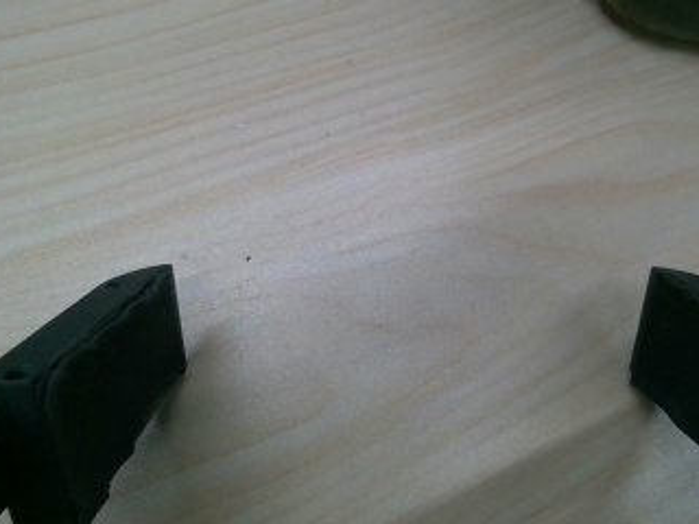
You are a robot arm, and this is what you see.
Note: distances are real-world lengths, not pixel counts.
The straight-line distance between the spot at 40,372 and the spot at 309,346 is 5.1 cm.
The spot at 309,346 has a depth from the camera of 10.0 cm.
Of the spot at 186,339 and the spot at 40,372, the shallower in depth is the spot at 40,372.
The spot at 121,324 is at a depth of 6.9 cm.
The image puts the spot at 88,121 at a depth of 13.0 cm.
